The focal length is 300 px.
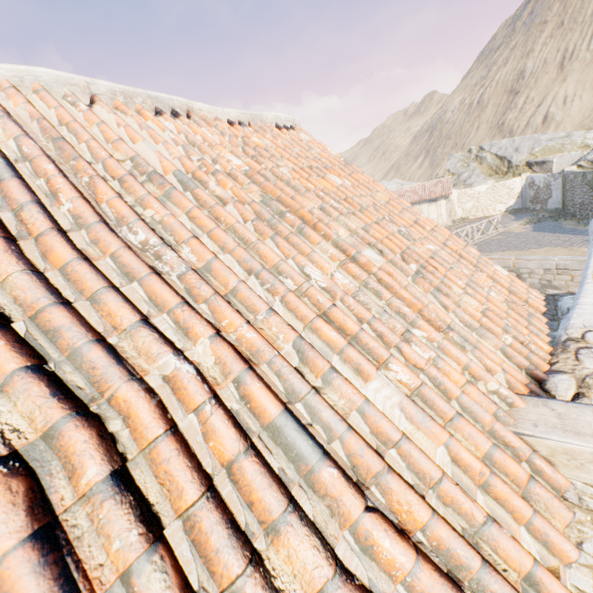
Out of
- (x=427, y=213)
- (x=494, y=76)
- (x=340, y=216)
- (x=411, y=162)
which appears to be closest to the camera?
(x=340, y=216)

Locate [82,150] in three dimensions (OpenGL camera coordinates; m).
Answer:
(-1.43, 0.98, -1.99)

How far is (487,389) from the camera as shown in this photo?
195cm

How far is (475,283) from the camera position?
10.3ft

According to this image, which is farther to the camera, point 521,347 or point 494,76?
point 494,76

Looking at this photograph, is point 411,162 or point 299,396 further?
point 411,162

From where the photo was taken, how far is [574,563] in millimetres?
1272

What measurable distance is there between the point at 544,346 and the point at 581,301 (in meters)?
1.34

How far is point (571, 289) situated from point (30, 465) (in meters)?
17.8

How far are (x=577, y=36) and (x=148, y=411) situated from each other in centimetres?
7794

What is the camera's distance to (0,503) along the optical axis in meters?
0.72

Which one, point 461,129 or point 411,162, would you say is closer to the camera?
point 461,129

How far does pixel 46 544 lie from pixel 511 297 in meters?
4.03

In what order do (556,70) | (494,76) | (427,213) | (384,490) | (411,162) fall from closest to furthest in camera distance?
(384,490)
(427,213)
(556,70)
(494,76)
(411,162)

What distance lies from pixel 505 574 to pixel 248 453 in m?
1.17

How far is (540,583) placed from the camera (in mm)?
1188

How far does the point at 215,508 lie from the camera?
889 millimetres

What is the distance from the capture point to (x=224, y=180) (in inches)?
95.9

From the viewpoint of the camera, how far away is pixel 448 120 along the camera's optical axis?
68125mm

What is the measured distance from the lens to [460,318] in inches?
96.2

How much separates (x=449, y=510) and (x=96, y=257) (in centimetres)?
197

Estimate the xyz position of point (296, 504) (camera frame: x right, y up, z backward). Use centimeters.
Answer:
(0, -71, -101)

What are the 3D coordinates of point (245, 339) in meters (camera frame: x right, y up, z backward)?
(-0.25, -0.21, -1.43)
